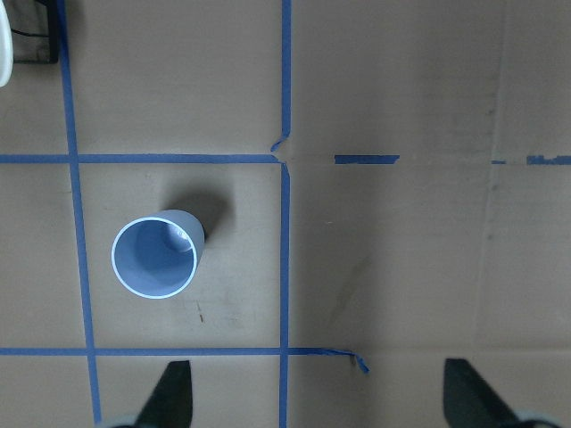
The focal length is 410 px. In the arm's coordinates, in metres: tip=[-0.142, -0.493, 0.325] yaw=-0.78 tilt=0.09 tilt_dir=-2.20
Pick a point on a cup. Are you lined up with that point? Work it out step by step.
Cup: at (157, 250)
Going straight down, the gripper lands at: (294, 211)
Offset right in the image ≈ -0.155 m
Offset up in the image ≈ -0.039 m
Image right, in the arm's axes = (cos(yaw), sin(yaw)) = (cos(-0.78), sin(-0.78)) = (0.711, -0.703)
Image up, in the arm's axes = (-sin(yaw), cos(yaw)) = (0.703, 0.711)
Move = offset right × image right + offset up × image up = -0.155 × (0.711, -0.703) + (-0.039) × (0.703, 0.711) = (-0.138, 0.081) m
Target = tip + move = (-0.142, -0.493) + (-0.138, 0.081) = (-0.280, -0.412) m
Length of the move = √((-0.138)² + 0.081²) = 0.160 m
Lined up (within 0.02 m)? 0.160 ≥ 0.02, so no
